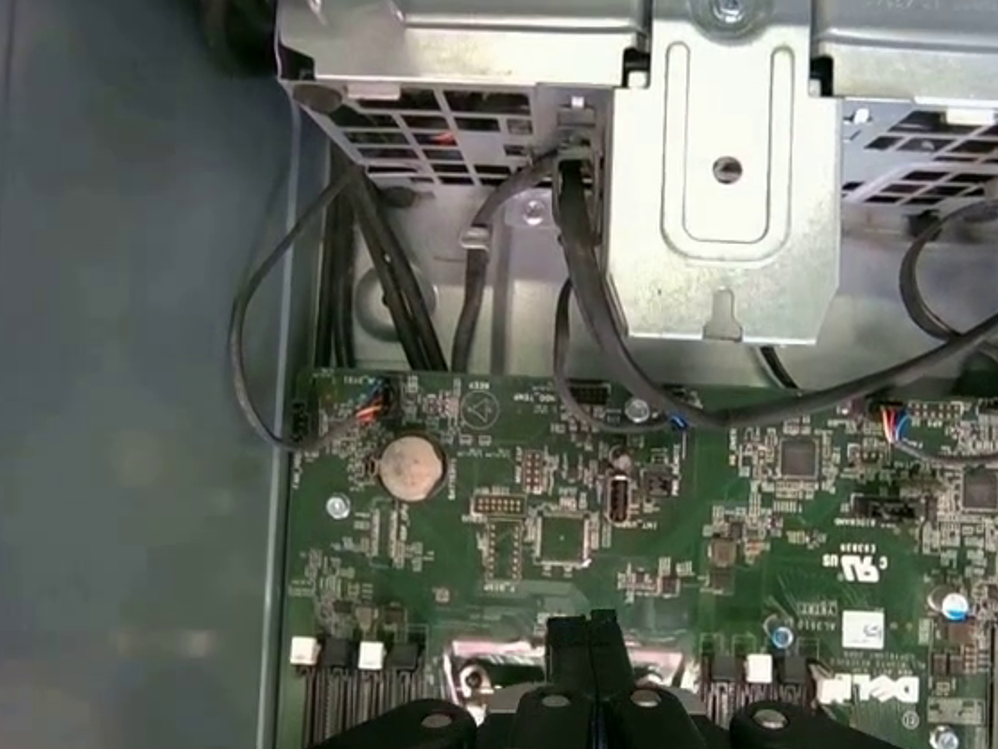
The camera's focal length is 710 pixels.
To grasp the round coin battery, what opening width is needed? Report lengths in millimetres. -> My estimate is 21 mm.
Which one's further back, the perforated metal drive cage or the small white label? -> The small white label, it's more distant.
